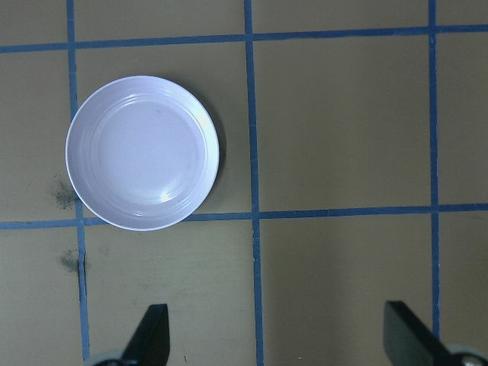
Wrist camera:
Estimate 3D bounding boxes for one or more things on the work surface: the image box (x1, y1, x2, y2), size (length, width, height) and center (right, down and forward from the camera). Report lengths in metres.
1. white plate: [66, 75, 219, 231], [0.194, 0.192, 0.021], [-0.131, -0.038, 0.468] m

